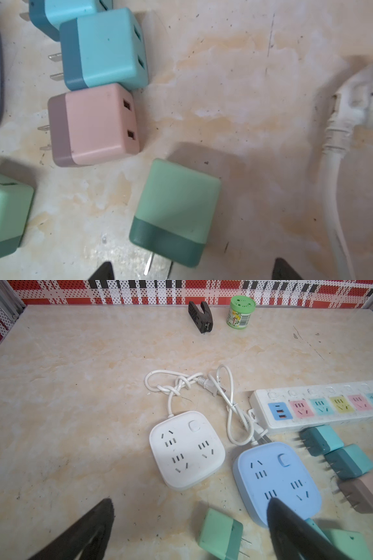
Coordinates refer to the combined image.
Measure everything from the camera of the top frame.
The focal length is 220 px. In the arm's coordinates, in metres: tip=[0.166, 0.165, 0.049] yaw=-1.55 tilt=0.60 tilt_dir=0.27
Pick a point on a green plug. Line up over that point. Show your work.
Green plug: at (176, 210)
Where the gripper would land: (194, 260)
Gap right in the picture ≈ -0.010 m
Gap up in the picture ≈ 0.023 m
Picture right, in the arm's axes = (cos(yaw), sin(yaw)) = (cos(-1.55), sin(-1.55)) = (0.021, -1.000)
Picture up, in the arm's axes = (-sin(yaw), cos(yaw)) = (1.000, 0.021)
Move = gap right * picture right + gap up * picture up = -0.010 * (0.021, -1.000) + 0.023 * (1.000, 0.021) = (0.023, 0.010) m
New position = tip + move = (0.166, 0.165) + (0.023, 0.010) = (0.189, 0.175) m
Length of the move = sqrt(0.023^2 + 0.010^2) = 0.025 m
Lined up to begin with (within 0.02 m)? 0.025 >= 0.02, so no
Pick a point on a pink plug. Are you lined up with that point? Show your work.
Pink plug: at (94, 124)
Where the gripper would land: (194, 260)
Gap right in the picture ≈ -0.058 m
Gap up in the picture ≈ 0.068 m
Picture right, in the arm's axes = (cos(yaw), sin(yaw)) = (cos(-1.55), sin(-1.55)) = (0.021, -1.000)
Picture up, in the arm's axes = (-sin(yaw), cos(yaw)) = (1.000, 0.021)
Move = gap right * picture right + gap up * picture up = -0.058 * (0.021, -1.000) + 0.068 * (1.000, 0.021) = (0.067, 0.059) m
New position = tip + move = (0.166, 0.165) + (0.067, 0.059) = (0.233, 0.224) m
Length of the move = sqrt(0.067^2 + 0.059^2) = 0.089 m
Lined up (within 0.02 m)? 0.089 >= 0.02, so no
